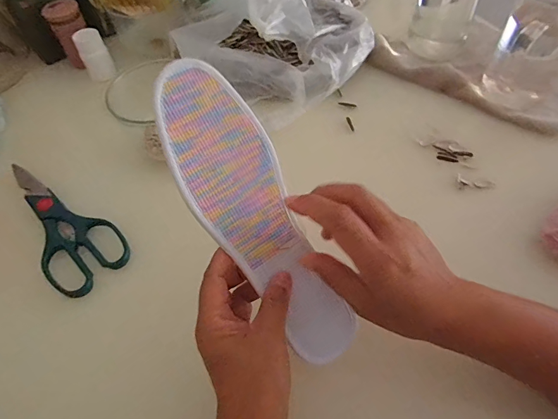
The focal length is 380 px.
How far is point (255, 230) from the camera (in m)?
0.283
